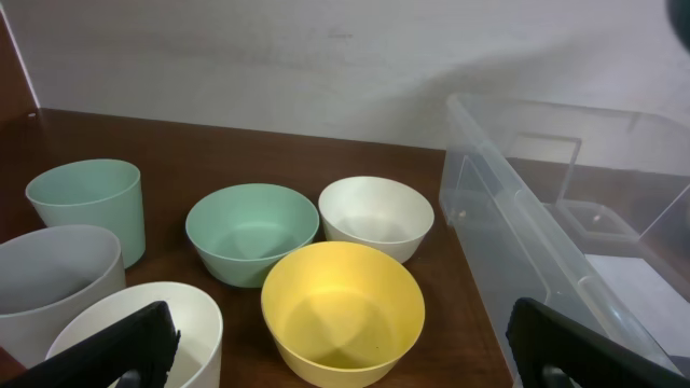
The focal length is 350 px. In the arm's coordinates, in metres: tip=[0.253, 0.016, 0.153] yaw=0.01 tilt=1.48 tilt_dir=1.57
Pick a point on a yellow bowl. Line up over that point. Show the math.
Yellow bowl: at (341, 294)
Going straight down, the gripper lands: below the image
Offset right in the image: about 0.013 m
Offset up in the image: about 0.153 m
Image right, in the arm's axes = (cos(yaw), sin(yaw)) = (cos(0.01), sin(0.01)) = (1.000, 0.010)
Image up, in the arm's axes = (-sin(yaw), cos(yaw)) = (-0.010, 1.000)
Move = offset right * image right + offset up * image up = 0.013 * (1.000, 0.010) + 0.153 * (-0.010, 1.000) = (0.011, 0.153) m
New position = tip + move = (0.253, 0.016) + (0.011, 0.153) = (0.264, 0.169) m
Length of the move = sqrt(0.011^2 + 0.153^2) = 0.153 m
Lined up to begin with (within 0.02 m)? 0.153 >= 0.02, so no
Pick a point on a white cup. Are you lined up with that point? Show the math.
White cup: at (60, 262)
Going straight down, the gripper lands: below the image
Offset right in the image: about -0.186 m
Offset up in the image: about 0.116 m
Image right, in the arm's axes = (cos(yaw), sin(yaw)) = (cos(0.01), sin(0.01)) = (1.000, 0.010)
Image up, in the arm's axes = (-sin(yaw), cos(yaw)) = (-0.010, 1.000)
Move = offset right * image right + offset up * image up = -0.186 * (1.000, 0.010) + 0.116 * (-0.010, 1.000) = (-0.187, 0.114) m
New position = tip + move = (0.253, 0.016) + (-0.187, 0.114) = (0.066, 0.130) m
Length of the move = sqrt((-0.187)^2 + 0.114^2) = 0.219 m
Lined up (within 0.02 m)? 0.219 >= 0.02, so no
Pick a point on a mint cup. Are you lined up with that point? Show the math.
Mint cup: at (84, 193)
Going straight down, the gripper lands: below the image
Offset right in the image: about -0.225 m
Offset up in the image: about 0.203 m
Image right, in the arm's axes = (cos(yaw), sin(yaw)) = (cos(0.01), sin(0.01)) = (1.000, 0.010)
Image up, in the arm's axes = (-sin(yaw), cos(yaw)) = (-0.010, 1.000)
Move = offset right * image right + offset up * image up = -0.225 * (1.000, 0.010) + 0.203 * (-0.010, 1.000) = (-0.227, 0.201) m
New position = tip + move = (0.253, 0.016) + (-0.227, 0.201) = (0.026, 0.217) m
Length of the move = sqrt((-0.227)^2 + 0.201^2) = 0.303 m
Lined up (within 0.02 m)? 0.303 >= 0.02, so no
